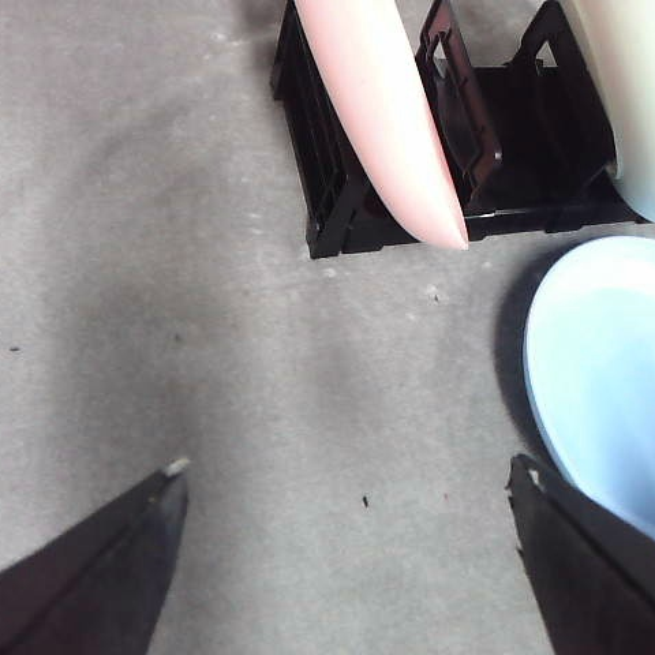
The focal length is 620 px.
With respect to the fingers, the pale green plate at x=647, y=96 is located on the right.
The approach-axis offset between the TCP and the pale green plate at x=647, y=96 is 18.0 centimetres.
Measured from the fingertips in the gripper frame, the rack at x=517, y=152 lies 10.4 centimetres right, 3.8 centimetres up and 29.9 centimetres forward.
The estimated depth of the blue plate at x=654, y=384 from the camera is 37.9 centimetres.
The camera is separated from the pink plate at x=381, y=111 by 23.9 centimetres.
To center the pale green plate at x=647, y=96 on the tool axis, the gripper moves 12.6 centimetres right and 7.1 centimetres up.
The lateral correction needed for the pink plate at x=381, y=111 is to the right.
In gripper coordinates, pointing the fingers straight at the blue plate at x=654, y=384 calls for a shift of 18.4 centimetres right and 9.3 centimetres down.
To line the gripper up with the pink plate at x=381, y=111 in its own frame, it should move 1.1 centimetres right and 6.6 centimetres up.
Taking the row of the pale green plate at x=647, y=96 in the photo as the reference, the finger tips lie below it.
